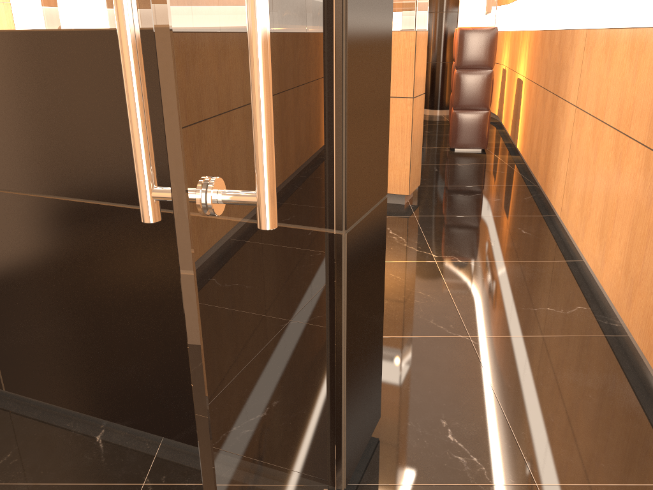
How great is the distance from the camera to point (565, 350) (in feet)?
8.90

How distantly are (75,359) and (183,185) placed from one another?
177 centimetres

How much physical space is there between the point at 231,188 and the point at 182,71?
19 centimetres

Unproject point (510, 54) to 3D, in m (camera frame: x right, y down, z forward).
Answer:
(2.70, -2.79, 8.30)

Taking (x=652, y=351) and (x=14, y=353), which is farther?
(x=652, y=351)

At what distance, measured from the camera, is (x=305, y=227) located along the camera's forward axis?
1.17 meters

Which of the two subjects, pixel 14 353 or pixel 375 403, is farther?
pixel 14 353

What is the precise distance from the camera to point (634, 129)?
2.78 meters

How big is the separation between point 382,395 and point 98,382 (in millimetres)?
1128

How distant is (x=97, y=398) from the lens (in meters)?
2.14

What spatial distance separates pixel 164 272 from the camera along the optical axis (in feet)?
5.91

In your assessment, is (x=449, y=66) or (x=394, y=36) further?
(x=449, y=66)

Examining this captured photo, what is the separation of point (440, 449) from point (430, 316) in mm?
1048

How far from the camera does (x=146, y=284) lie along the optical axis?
185 centimetres

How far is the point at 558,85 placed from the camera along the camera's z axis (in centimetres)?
467

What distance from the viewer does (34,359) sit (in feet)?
7.23

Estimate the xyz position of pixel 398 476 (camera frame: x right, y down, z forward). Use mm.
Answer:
(250, 798, 1952)

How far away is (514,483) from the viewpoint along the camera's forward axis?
6.28ft

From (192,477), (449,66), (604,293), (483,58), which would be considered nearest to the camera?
(192,477)

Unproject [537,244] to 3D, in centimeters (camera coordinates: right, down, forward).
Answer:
(152, -1, 408)

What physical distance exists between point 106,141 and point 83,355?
84cm

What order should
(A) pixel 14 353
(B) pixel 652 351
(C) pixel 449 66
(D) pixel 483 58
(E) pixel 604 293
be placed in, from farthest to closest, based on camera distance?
(C) pixel 449 66
(D) pixel 483 58
(E) pixel 604 293
(B) pixel 652 351
(A) pixel 14 353

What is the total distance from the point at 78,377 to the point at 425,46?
3855 millimetres
